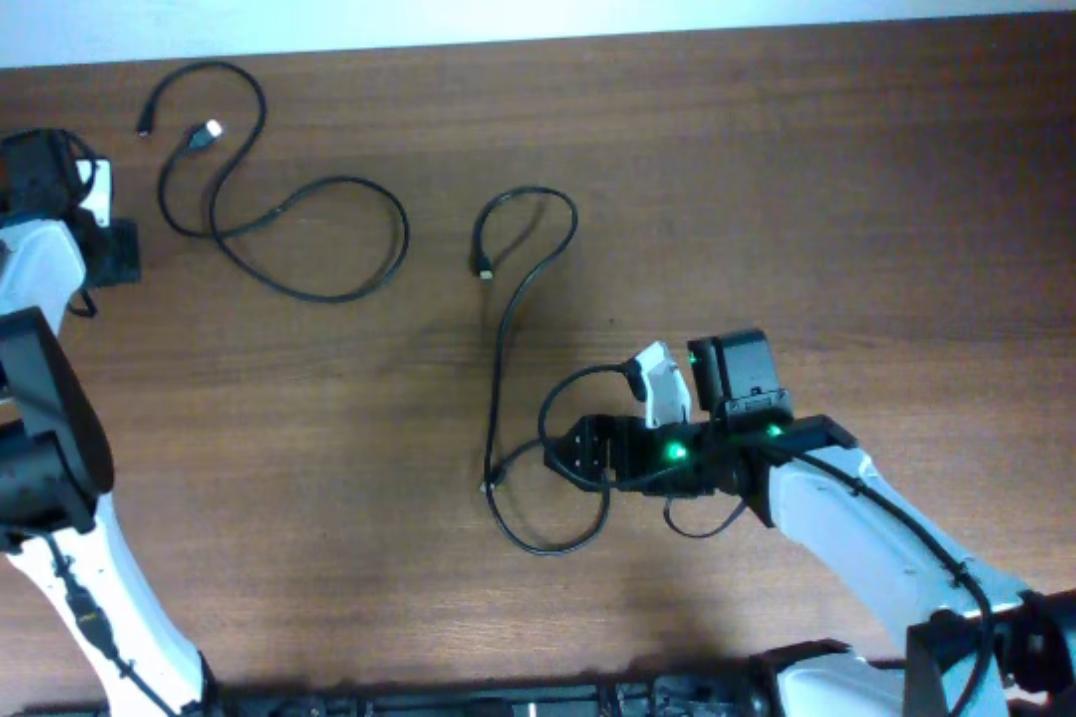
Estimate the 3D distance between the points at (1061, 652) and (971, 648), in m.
0.069
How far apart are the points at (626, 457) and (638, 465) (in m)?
0.015
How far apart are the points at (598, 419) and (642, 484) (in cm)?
6.6
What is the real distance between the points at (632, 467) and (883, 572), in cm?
27.5
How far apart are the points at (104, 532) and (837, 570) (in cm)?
46.8
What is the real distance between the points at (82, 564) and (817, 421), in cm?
51.3
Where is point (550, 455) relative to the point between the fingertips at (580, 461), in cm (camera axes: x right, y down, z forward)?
-3.3, -1.0, -3.9
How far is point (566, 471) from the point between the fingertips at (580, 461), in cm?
6.9
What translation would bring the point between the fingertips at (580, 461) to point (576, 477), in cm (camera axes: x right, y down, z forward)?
-1.7, 0.4, -8.4
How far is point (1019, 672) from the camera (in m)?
0.469
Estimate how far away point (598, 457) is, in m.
0.773
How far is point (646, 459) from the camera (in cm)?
77.8
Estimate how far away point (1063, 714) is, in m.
0.462
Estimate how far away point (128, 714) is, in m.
0.661
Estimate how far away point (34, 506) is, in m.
0.554
